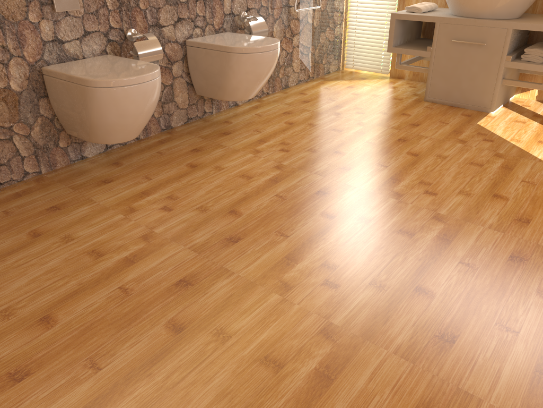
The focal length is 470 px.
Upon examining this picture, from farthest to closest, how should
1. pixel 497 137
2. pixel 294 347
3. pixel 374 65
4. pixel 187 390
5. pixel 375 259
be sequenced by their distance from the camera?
pixel 374 65 → pixel 497 137 → pixel 375 259 → pixel 294 347 → pixel 187 390

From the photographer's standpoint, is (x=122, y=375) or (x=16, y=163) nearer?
(x=122, y=375)

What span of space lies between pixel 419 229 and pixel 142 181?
1289mm

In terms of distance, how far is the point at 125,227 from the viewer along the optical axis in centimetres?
190

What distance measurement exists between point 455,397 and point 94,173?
6.22 ft

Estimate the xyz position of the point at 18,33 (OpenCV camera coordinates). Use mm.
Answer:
(-1099, -742, 2046)

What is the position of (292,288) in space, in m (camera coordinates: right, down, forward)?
(0.07, 0.28, 1.55)

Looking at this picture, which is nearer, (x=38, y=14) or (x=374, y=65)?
(x=38, y=14)

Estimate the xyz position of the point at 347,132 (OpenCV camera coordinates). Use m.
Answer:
(0.46, -0.43, 2.84)

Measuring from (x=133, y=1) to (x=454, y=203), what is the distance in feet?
6.14

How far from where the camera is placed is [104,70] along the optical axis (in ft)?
6.82

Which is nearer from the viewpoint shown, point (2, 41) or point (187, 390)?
point (187, 390)

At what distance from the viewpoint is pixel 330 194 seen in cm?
213

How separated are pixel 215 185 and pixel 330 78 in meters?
2.17

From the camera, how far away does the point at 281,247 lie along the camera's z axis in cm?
176

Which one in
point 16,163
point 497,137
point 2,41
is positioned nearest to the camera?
point 2,41

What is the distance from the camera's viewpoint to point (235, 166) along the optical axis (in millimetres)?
2417

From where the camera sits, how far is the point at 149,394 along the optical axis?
119 centimetres

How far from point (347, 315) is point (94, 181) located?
4.73 ft

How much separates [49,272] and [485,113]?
2778 millimetres

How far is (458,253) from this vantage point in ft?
5.63

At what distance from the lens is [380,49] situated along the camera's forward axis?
13.0ft

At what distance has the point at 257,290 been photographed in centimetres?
154
